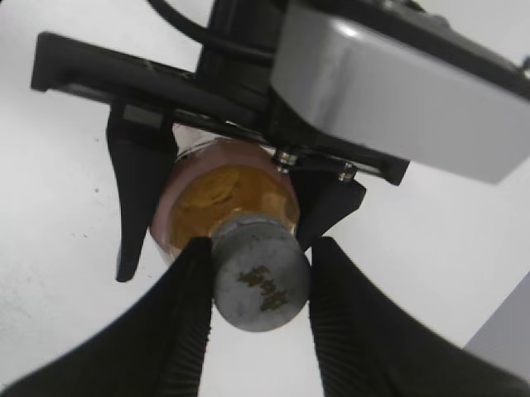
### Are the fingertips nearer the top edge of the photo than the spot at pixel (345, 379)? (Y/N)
Y.

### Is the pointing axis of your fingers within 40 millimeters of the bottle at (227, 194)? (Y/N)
Y

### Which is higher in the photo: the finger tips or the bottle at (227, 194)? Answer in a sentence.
The bottle at (227, 194) is higher in the photo.

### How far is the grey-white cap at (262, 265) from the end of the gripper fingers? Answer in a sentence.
From the fingertips, the distance to the grey-white cap at (262, 265) comes to 14 millimeters.

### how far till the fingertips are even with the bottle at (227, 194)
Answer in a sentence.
Moving straight along its axis, the tool tip reaches the level of the bottle at (227, 194) after 31 millimeters.

